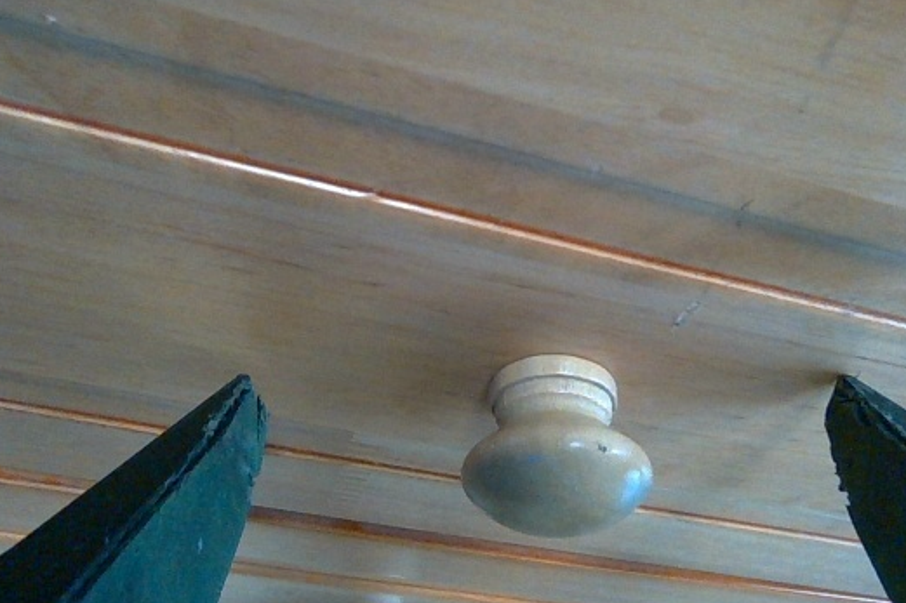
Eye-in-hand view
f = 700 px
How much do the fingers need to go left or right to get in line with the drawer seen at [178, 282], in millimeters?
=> Left: 45 millimeters
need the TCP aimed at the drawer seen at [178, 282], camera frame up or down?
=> Up
